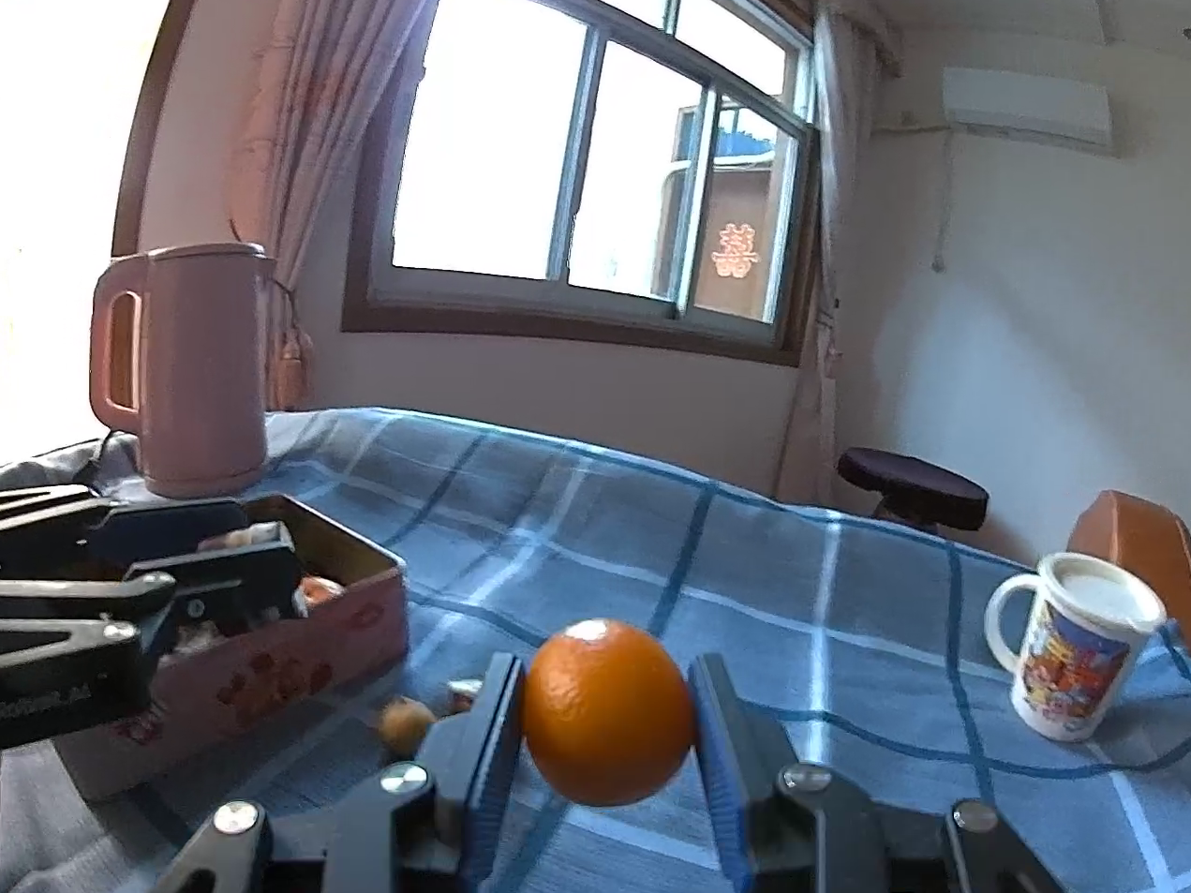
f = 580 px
1. Would a 5.9 centimetres slot accommodate the orange widthwise?
yes
2. Which one is more in the foreground, the printed white mug or the pink kettle?
the printed white mug
